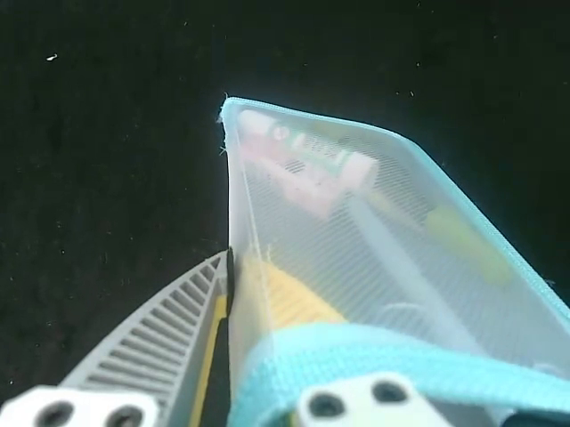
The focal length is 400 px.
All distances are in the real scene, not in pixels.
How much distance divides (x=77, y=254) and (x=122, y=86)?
11.2 centimetres

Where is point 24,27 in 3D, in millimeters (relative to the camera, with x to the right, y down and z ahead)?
(-169, -120, 260)

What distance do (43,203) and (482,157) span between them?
0.950ft

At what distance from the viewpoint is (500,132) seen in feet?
0.895

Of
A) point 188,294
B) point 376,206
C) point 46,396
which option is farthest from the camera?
point 376,206

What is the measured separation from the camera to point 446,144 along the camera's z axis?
272 millimetres

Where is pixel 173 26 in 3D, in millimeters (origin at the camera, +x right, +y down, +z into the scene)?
(-73, -121, 264)

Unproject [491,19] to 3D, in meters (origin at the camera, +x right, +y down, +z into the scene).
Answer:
(0.140, -0.131, 0.273)

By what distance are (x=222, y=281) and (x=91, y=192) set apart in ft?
0.559

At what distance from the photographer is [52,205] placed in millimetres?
258

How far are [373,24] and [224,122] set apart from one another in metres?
0.120

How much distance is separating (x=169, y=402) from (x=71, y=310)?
0.208m

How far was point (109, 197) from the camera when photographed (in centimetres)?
26.0

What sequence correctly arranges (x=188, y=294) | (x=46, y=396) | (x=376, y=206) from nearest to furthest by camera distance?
(x=46, y=396)
(x=188, y=294)
(x=376, y=206)

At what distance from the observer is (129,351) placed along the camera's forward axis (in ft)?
0.303

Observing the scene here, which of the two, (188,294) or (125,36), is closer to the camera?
(188,294)

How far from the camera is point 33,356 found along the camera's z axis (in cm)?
25.7

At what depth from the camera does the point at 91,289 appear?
0.850ft

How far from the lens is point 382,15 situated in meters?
0.270

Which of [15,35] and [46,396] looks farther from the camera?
[15,35]

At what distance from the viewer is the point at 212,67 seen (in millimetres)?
265

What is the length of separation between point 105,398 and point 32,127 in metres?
0.241
